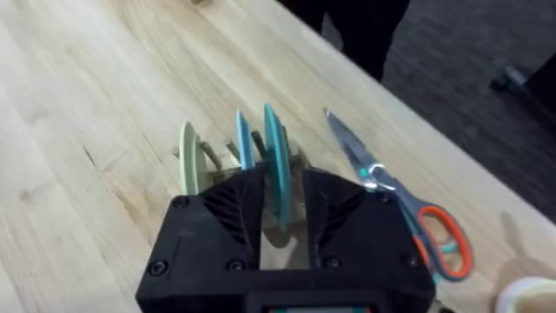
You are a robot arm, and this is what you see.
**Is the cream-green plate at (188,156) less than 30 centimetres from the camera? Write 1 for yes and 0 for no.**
1

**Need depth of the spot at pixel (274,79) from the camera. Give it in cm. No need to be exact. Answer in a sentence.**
Its depth is about 40 centimetres.

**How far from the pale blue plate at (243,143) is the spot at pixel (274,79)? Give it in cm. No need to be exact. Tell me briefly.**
Close to 19 centimetres.

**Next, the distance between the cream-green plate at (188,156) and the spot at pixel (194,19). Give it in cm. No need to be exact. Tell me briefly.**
Around 28 centimetres, point to point.

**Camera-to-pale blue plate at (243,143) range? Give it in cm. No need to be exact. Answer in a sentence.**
I'd estimate 23 centimetres.

